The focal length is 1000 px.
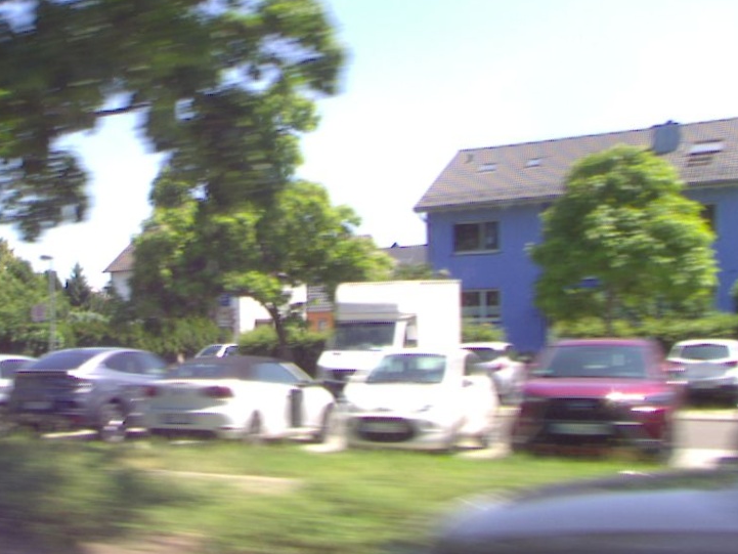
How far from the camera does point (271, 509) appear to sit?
6693mm

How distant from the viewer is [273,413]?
49.5 feet

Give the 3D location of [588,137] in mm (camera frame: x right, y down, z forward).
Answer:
(9426, -5942, 49485)

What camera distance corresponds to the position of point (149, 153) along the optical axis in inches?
446

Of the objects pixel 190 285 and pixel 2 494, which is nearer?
pixel 2 494

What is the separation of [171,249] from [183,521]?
24.2 metres

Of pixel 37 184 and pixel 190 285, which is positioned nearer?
pixel 37 184

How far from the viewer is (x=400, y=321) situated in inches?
1052

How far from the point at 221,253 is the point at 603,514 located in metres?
31.9

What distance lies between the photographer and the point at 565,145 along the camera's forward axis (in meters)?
48.9

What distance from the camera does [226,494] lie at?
7.86 m

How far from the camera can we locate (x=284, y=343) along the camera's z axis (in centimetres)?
3387

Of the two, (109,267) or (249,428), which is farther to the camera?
(109,267)

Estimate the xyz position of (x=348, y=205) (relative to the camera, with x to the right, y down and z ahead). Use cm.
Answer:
(-79, -227, 3439)

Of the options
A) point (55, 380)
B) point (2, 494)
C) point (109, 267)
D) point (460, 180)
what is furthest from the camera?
point (109, 267)

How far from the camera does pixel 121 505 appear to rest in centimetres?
725

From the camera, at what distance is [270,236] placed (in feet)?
104

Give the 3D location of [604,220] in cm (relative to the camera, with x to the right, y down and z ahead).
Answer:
(609, -139, 2961)

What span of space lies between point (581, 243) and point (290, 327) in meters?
9.12

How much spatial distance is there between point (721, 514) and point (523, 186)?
138ft

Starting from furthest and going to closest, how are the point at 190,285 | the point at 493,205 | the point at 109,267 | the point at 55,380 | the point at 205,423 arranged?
the point at 109,267
the point at 493,205
the point at 190,285
the point at 55,380
the point at 205,423

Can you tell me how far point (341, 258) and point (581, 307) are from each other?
7361 millimetres

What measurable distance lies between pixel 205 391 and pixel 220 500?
6.34 metres
